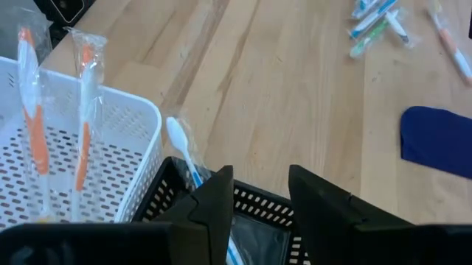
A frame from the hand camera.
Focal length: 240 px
Aligning the TCP with the white perforated plastic basket near [130, 147] requires a shift to the left.
To be in line with the toothbrush near [178, 136], the fingertips should slide 6.2 centimeters left.
The up/down offset of the black basket near [259, 205] from the tool axis, in the gripper's own frame, is 8.8 centimeters down.
